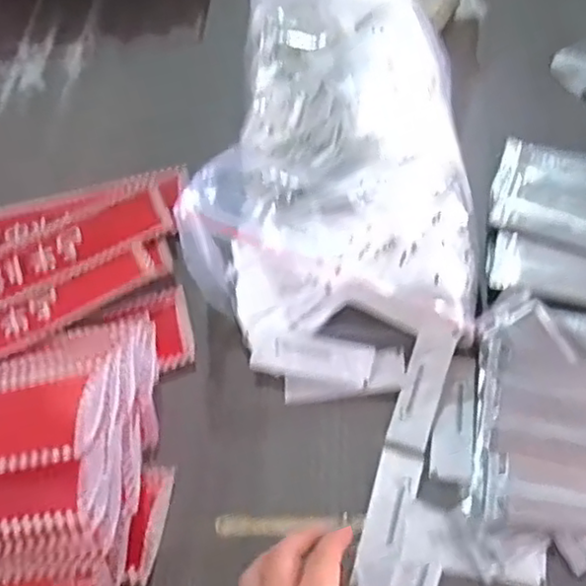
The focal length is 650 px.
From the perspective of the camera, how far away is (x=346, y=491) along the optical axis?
1.524ft

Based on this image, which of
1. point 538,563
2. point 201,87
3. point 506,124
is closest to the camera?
point 538,563

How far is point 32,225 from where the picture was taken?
2.034ft

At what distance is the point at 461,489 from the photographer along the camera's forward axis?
44.8cm

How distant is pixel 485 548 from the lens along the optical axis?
42.9 cm

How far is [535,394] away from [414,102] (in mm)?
240

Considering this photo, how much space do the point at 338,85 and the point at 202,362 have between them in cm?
24.5

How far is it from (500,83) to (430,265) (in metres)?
0.28

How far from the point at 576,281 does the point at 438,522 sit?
7.98 inches

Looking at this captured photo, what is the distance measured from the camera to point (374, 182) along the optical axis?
47.5 cm

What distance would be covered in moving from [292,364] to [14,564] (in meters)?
0.22

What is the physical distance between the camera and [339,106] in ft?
1.65

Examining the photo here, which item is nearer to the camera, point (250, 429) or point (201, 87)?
point (250, 429)

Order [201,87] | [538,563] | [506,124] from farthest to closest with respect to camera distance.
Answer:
[201,87] > [506,124] > [538,563]

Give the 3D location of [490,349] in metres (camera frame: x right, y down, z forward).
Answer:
(0.144, 0.041, 0.465)

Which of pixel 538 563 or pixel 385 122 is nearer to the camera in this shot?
pixel 538 563

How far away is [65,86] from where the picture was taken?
721mm

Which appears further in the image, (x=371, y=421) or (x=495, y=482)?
(x=371, y=421)

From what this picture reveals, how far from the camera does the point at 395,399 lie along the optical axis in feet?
1.59

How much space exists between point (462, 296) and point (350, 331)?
9.1 centimetres

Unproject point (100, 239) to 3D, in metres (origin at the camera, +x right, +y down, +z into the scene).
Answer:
(-0.166, -0.048, 0.579)

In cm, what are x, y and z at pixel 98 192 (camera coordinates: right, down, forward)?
(-18.5, -9.6, 63.3)

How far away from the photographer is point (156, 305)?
1.800 feet
